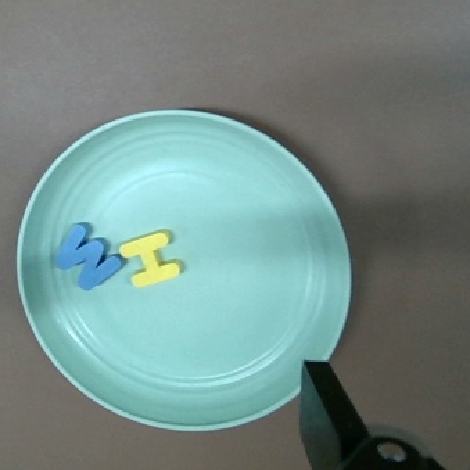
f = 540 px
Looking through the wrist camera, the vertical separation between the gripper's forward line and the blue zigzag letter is 0.4 centimeters up.
